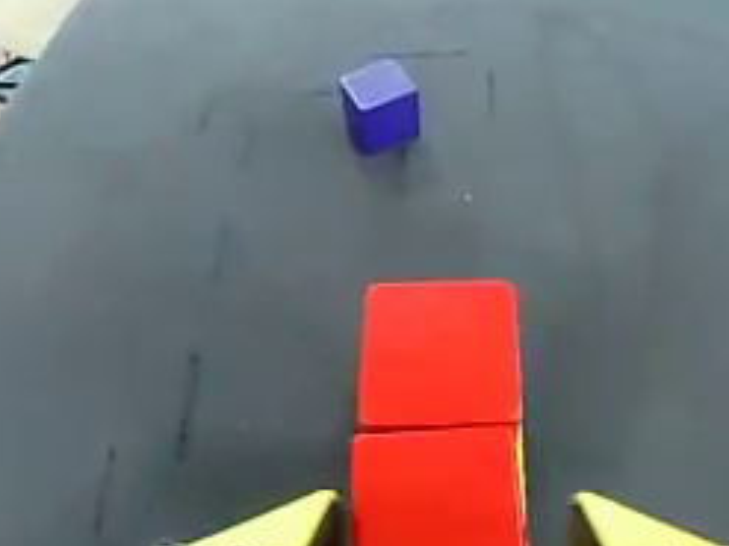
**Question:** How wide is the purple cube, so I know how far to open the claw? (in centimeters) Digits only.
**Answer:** 3.6

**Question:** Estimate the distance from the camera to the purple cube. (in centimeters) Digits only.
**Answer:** 29.0

